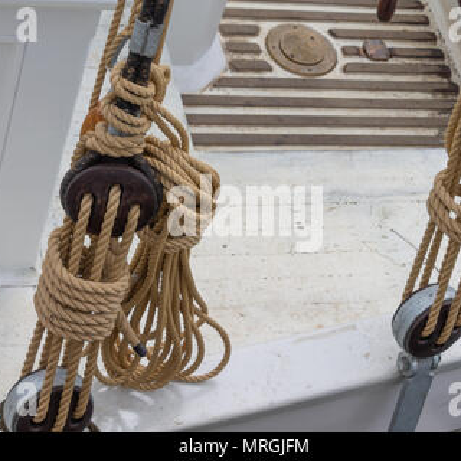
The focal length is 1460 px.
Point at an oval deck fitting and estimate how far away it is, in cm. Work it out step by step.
Pixel: (301, 51)
Opposite edges: (267, 36), (336, 64)
Size in the image = √((336 - 267)² + (64 - 36)²) = 74 px
Actual size ≈ 16.0 cm
Depth = focal length × actual size / size in the image = 1460 × 16.0 / 74 = 315.7 cm
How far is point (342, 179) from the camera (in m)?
2.558
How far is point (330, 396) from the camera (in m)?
1.814
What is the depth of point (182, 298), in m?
1.729
